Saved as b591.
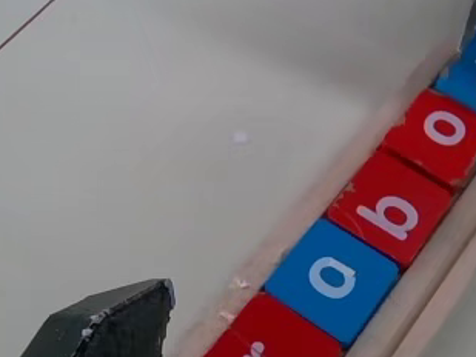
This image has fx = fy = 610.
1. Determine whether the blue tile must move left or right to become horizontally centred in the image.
left
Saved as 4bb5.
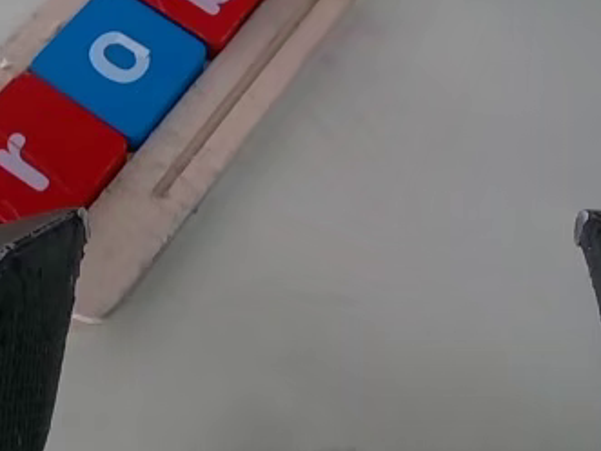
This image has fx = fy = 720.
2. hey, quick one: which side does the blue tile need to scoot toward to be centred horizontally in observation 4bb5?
right
